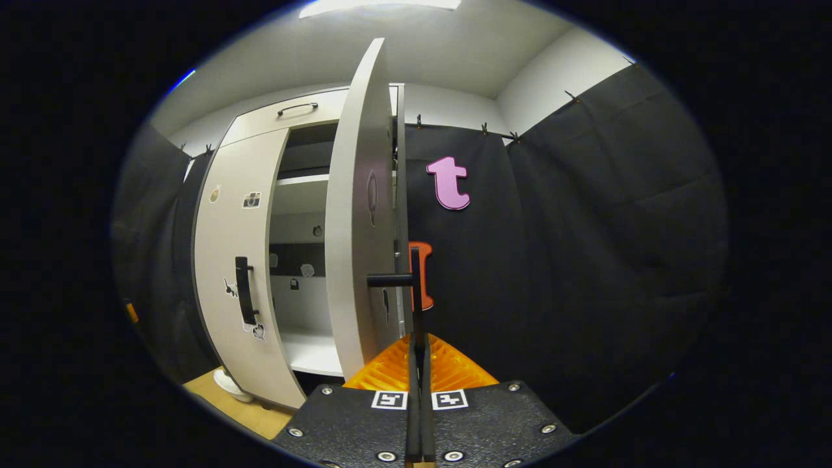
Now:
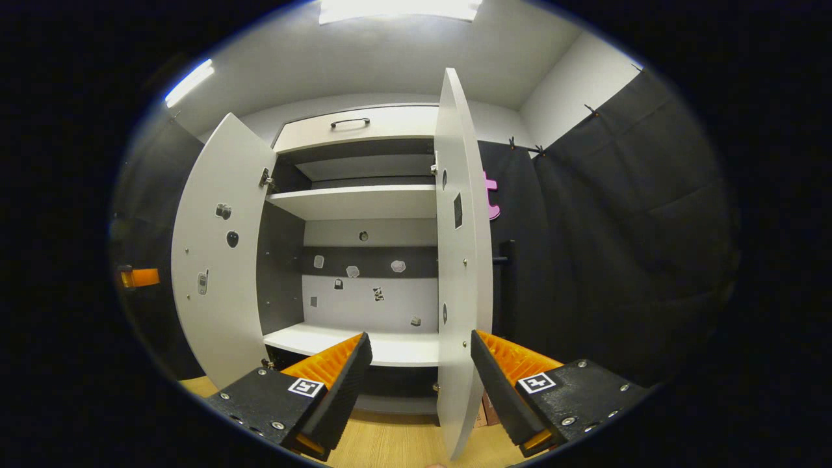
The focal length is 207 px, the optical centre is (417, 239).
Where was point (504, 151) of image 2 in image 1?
[475, 138]
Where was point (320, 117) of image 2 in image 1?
[272, 106]
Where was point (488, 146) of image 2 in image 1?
[459, 132]
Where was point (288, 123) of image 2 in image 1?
[241, 114]
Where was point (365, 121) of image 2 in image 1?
[313, 105]
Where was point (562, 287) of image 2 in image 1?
[538, 281]
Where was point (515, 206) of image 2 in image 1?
[485, 194]
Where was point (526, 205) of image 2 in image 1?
[498, 194]
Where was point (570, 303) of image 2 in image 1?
[547, 298]
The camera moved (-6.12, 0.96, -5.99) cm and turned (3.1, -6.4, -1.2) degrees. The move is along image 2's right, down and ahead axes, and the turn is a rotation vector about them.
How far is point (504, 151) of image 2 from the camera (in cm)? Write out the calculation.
In image 1: (475, 138)
Lens distortion: too large to triangulate
Depth by eye ≈ 95.7 cm
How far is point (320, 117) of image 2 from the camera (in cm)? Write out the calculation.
In image 1: (272, 106)
Lens distortion: too large to triangulate
Depth by eye ≈ 45.7 cm
